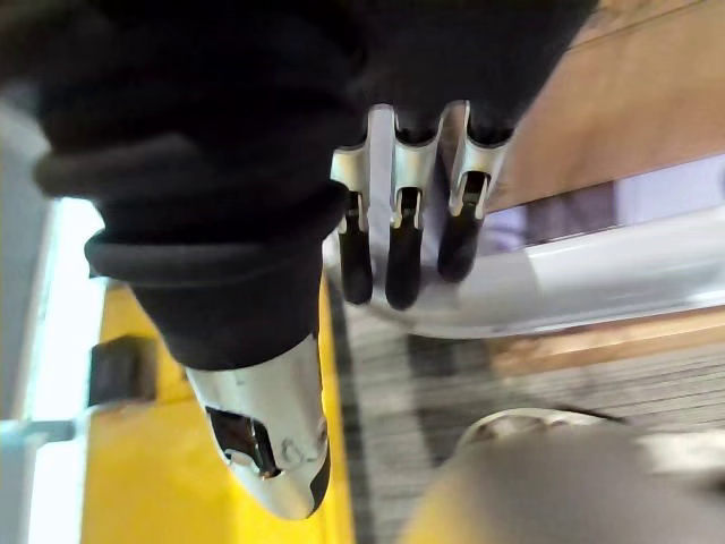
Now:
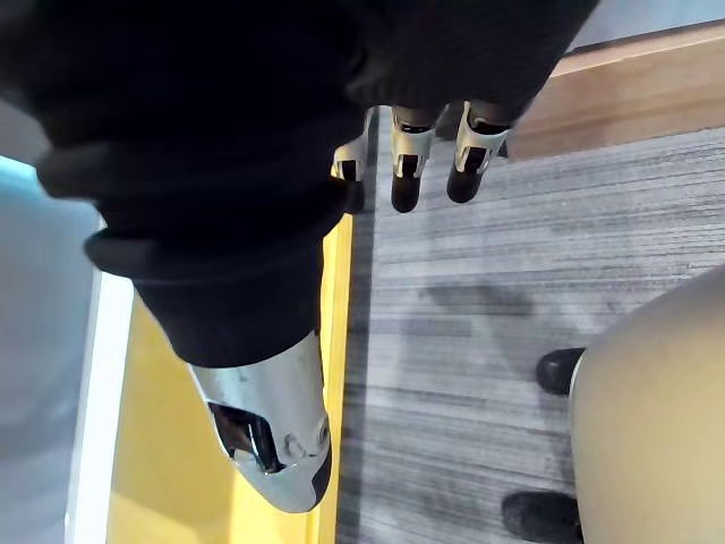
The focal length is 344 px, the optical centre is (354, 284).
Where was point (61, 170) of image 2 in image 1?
on the gripper
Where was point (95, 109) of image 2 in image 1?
on the gripper
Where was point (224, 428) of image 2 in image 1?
on the gripper
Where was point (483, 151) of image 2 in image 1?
on the gripper
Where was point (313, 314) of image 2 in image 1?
on the gripper
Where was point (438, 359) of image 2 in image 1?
out of view
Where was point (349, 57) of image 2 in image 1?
on the gripper
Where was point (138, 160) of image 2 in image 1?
on the gripper
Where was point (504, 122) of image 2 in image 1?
on the gripper
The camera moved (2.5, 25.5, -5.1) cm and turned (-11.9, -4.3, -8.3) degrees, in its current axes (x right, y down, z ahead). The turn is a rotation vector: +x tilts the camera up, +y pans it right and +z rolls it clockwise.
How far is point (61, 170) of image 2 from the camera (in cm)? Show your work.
Same point in image 1: it moves with the camera, so can't triangulate
Depth by eye ~ 4.3 cm
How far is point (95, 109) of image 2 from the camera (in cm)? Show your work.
Same point in image 1: it moves with the camera, so can't triangulate
Depth by eye ~ 3.9 cm
